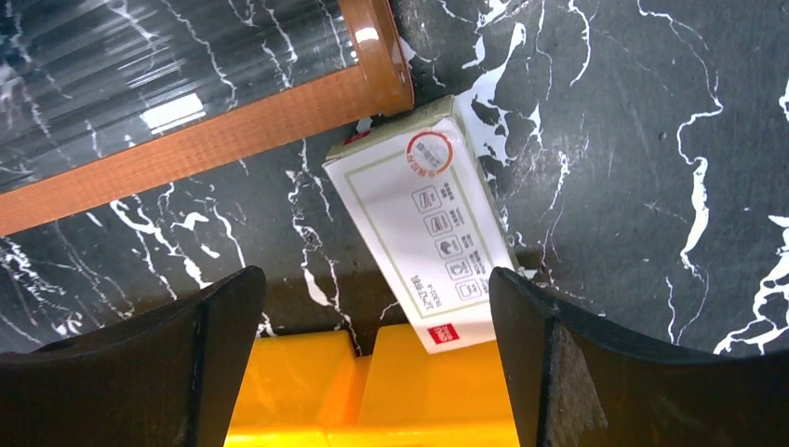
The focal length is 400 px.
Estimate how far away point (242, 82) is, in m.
0.18
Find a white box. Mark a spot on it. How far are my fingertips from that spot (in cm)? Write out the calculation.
Where the fingertips would meet: pixel (373, 275), depth ≈ 14.9 cm
White box: pixel (404, 171), depth ≈ 15.6 cm
Forward = object depth - fingertip depth = 15.6 - 14.9 = 0.7 cm
Right of the fingertips ≈ 1.1 cm
Down from the fingertips ≈ -3.9 cm
Distance = √(forward² + right² + down²) = √(0.7² + 1.1² + (-3.9)²) = 4.1 cm
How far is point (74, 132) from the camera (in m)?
0.20
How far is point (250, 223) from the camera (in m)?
0.22
